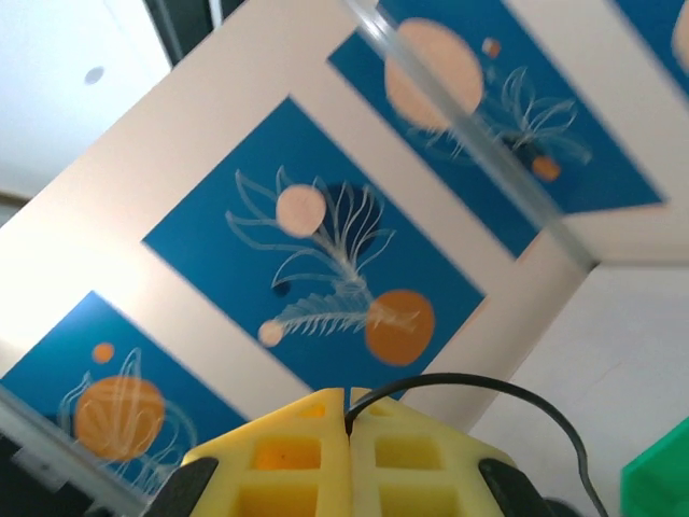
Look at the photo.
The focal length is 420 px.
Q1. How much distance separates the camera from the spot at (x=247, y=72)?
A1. 0.844 m.

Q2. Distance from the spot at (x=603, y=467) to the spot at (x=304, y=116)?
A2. 0.797 m.

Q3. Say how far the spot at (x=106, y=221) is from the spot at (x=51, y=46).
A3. 2.120 m.

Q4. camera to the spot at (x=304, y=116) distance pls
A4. 0.871 m.

